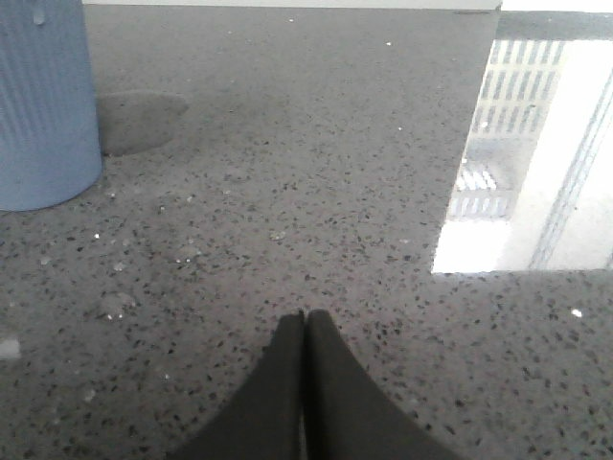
Give me the range from the camera to the surface at (283,103).
1: 14 centimetres
2: 31 centimetres
3: 7 centimetres
-> 2
Camera-to-surface at (14,381) range?
1: 4 centimetres
2: 14 centimetres
3: 2 centimetres
4: 7 centimetres
-> 2
Distance, the surface at (283,103) to the surface at (502,420)?
1: 47 centimetres
2: 23 centimetres
-> 2
how far away is the surface at (48,446) from the camera in this shot
1: 27 centimetres
2: 6 centimetres
3: 13 centimetres
-> 3
Which is the closer of the two, the surface at (328,142) or the surface at (517,422)?
1: the surface at (328,142)
2: the surface at (517,422)
-> 2
For this image, determine the depth of the surface at (127,333).
1: 11 centimetres
2: 23 centimetres
3: 16 centimetres
4: 33 centimetres
-> 3
Estimate how far the surface at (517,422) lies from the surface at (48,446) in the physical scene.
1: 13 centimetres
2: 20 centimetres
-> 1
